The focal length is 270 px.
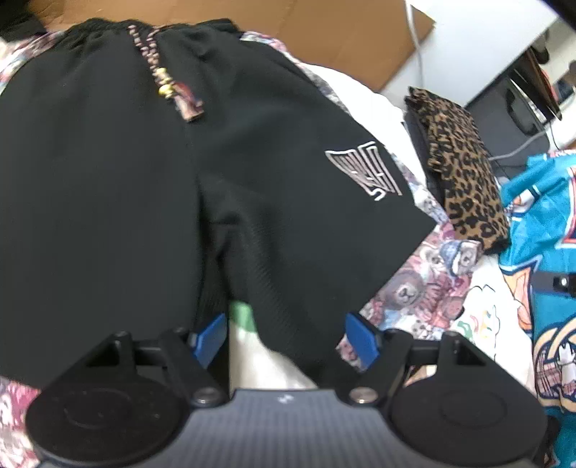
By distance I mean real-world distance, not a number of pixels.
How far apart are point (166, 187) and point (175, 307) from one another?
0.083 meters

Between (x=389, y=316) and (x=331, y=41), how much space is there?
0.452 metres

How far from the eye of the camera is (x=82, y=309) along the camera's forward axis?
0.120m

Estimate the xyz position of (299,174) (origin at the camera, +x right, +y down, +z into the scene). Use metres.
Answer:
(0.011, -0.068, 0.225)

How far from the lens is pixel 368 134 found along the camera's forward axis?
291mm

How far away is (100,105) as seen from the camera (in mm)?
171

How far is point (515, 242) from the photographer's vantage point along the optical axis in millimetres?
363

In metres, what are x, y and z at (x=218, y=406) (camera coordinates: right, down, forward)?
(-0.016, 0.036, 0.053)

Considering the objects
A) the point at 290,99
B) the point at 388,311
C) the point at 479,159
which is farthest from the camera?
the point at 479,159

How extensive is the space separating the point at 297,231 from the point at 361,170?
125 mm

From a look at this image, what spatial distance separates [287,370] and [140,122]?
0.222 m

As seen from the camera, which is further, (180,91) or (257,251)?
(180,91)

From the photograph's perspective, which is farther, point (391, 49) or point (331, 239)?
point (391, 49)

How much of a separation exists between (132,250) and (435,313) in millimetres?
227

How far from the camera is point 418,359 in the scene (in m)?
0.088

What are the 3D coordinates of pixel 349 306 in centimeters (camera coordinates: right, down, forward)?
(4.5, 3.9, 18.6)

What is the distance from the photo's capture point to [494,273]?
0.349 meters

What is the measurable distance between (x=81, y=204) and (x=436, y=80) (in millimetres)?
587

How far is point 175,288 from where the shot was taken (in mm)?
140

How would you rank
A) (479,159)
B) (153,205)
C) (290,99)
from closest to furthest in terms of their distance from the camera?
1. (153,205)
2. (290,99)
3. (479,159)

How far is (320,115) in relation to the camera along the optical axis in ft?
0.899

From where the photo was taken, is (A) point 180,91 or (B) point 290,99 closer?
(A) point 180,91

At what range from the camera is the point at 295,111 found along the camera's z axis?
264mm
